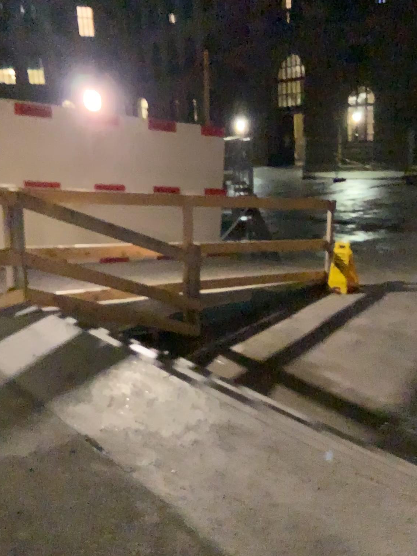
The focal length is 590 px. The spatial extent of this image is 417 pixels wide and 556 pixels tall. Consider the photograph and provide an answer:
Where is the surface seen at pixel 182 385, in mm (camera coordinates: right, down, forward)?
(-145, 592, 3245)

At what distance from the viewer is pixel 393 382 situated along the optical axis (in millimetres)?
4961

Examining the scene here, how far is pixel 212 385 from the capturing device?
3338 mm

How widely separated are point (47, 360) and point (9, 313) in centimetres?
119

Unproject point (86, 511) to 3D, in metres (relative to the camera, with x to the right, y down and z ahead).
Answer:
(-0.45, 0.87, 2.19)

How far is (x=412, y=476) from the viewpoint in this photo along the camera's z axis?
7.99 ft

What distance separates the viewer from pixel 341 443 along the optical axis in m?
2.75

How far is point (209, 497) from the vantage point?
2.21 m

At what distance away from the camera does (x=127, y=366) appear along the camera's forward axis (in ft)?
11.8

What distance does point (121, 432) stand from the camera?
275 cm

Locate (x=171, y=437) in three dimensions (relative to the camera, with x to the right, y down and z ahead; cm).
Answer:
(-17, 72, 267)

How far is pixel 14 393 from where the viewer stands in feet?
10.8

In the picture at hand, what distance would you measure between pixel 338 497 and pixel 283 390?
2.63m

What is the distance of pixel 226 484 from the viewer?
2.28 meters
